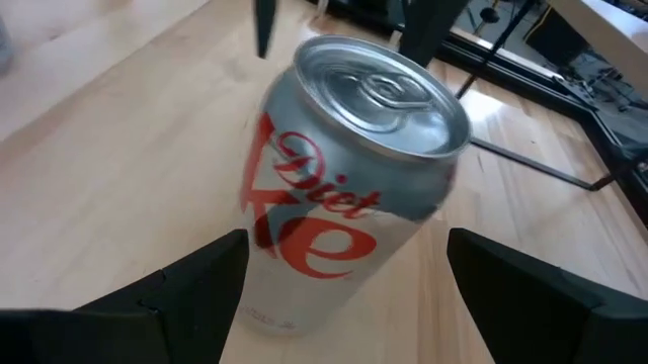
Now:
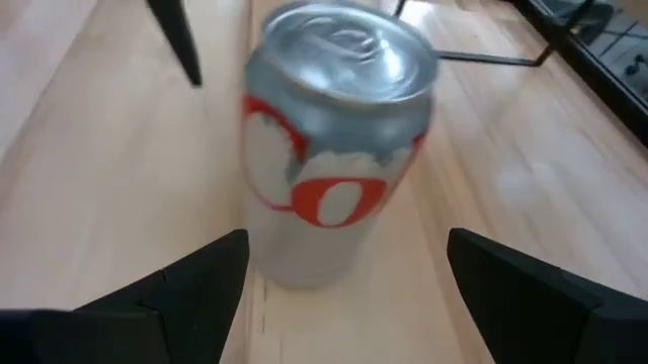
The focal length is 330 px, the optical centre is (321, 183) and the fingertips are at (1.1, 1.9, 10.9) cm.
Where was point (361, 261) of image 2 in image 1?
[339, 321]
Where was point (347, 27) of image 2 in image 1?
[388, 77]
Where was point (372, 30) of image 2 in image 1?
[412, 86]
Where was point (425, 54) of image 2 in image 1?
[460, 122]
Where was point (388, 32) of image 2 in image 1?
[428, 93]
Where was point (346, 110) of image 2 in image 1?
[365, 150]
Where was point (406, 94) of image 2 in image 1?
[429, 153]
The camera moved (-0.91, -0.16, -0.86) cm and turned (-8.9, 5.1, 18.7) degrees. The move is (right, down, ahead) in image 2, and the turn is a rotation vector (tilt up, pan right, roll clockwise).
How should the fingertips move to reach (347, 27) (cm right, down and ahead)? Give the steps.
Match in image 1: (388, 77)
Lens distortion: small
Corrected for the turn = (388, 77) rotated by (8.9, -5.1, -18.7) degrees = (314, 7)
Shift in x = 314 − 347 = -33 px
Pixels from centre = 314 − 321 = -7 px
Depth = (focal length × move right − pixels from centre × move ahead) ÷ shift = (330 × (-0.91) − (-7) × (-0.86)) ÷ (-33) = (-300.3 − 6.02) ÷ (-33) = -306.32 ÷ (-33) = 9.3 cm
Right of the camera = (x − centre x) × depth ÷ focal length = (347 − 321) × 9.3 ÷ 330 = 0.7 cm
Down from the camera = (y − centre y) × depth ÷ focal length = (27 − 183) × 9.3 ÷ 330 = -4.4 cm
Offset = (right, down, depth) − fingertips = (0.7, -4.4, 9.3) − (1.1, 1.9, 10.9) = (-0.4, -6.3, -1.6) cm
Is that point where the fingertips would close? no
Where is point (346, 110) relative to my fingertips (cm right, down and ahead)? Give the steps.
Match in image 1: (365, 150)
Lens distortion: small
Corrected for the turn = (365, 150) rotated by (8.9, -5.1, -18.7) degrees = (315, 90)
Shift in x = 315 − 346 = -31 px
Pixels from centre = 315 − 321 = -6 px
Depth = (focal length × move right − pixels from centre × move ahead) ÷ shift = (330 × (-0.91) − (-6) × (-0.86)) ÷ (-31) = (-300.3 − 5.16) ÷ (-31) = -305.46 ÷ (-31) = 9.9 cm
Right of the camera = (x − centre x) × depth ÷ focal length = (346 − 321) × 9.9 ÷ 330 = 0.8 cm
Down from the camera = (y − centre y) × depth ÷ focal length = (110 − 183) × 9.9 ÷ 330 = -2.2 cm
Offset = (right, down, depth) − fingertips = (0.8, -2.2, 9.9) − (1.1, 1.9, 10.9) = (-0.3, -4.1, -1.0) cm
Is that point where the fingertips would close? no
